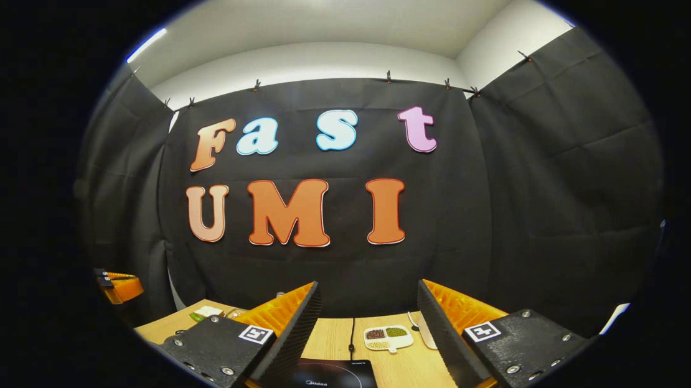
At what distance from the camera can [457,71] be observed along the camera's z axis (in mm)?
1418

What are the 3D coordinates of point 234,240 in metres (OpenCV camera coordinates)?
(-0.526, 0.243, 0.802)

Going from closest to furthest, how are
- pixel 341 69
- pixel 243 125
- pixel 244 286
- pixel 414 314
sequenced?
pixel 414 314
pixel 244 286
pixel 243 125
pixel 341 69

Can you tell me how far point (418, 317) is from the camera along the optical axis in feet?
2.02

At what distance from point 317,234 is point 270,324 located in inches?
29.90

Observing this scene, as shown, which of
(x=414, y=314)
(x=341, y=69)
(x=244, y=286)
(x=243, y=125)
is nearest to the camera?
(x=414, y=314)

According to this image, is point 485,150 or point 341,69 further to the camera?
point 341,69

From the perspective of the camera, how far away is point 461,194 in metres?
0.85

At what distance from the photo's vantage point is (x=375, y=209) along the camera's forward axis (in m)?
0.85

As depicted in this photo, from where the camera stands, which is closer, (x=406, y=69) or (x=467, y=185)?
(x=467, y=185)

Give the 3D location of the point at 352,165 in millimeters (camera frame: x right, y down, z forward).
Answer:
(28, -144, 881)

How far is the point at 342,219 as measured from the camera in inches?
33.24

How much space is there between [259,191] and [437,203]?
2.695 feet

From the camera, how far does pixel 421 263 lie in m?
0.80

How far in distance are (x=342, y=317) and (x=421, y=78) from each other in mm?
2049

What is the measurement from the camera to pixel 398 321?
61.8cm

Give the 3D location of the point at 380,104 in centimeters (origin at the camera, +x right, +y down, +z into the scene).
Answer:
(17.6, -54.3, 95.1)

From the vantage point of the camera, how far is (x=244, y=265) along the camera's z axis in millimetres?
793

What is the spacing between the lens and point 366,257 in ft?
2.67

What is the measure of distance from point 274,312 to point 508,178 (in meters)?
1.04

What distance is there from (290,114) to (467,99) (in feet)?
3.67

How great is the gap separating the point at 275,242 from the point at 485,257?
3.346ft
